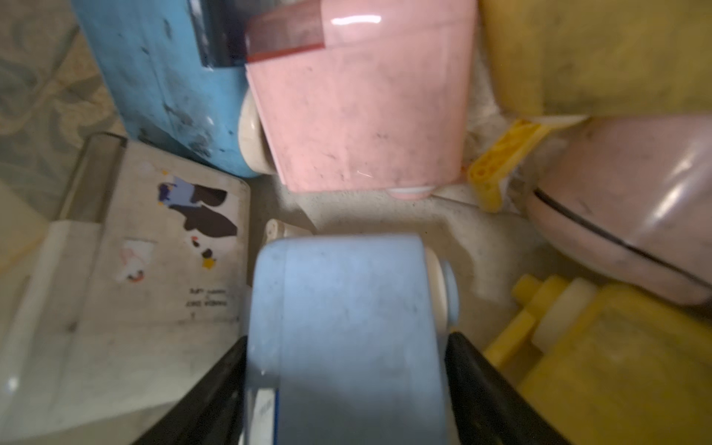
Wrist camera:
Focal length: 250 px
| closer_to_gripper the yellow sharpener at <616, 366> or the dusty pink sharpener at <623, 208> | yellow sharpener |
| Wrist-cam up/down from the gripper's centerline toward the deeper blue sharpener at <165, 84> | up |
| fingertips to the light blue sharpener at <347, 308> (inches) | 1.1 |
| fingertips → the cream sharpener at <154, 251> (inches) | 3.1 |
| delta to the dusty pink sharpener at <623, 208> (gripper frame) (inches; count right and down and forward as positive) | (3.6, -2.1, 0.5) |
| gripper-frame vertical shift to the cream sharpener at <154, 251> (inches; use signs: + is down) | -1.4 |
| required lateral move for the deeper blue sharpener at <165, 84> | left |
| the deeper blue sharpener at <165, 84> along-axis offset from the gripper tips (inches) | 1.7 |
